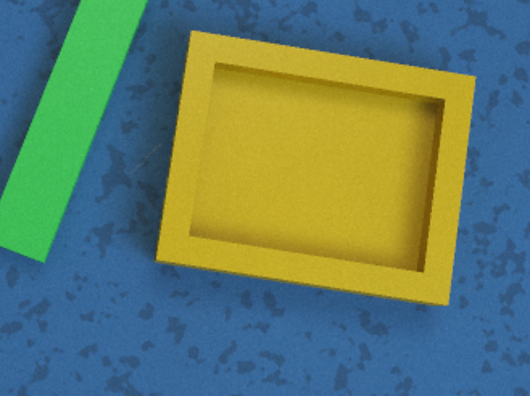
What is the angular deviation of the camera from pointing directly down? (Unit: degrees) 10
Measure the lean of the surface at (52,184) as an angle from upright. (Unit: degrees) 90
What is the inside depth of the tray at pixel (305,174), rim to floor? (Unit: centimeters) 0.9
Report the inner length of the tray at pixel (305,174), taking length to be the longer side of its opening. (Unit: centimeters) 7.2
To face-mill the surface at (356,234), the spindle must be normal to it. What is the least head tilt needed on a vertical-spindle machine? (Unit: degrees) 0
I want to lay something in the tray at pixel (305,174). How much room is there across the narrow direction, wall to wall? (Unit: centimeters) 5.4
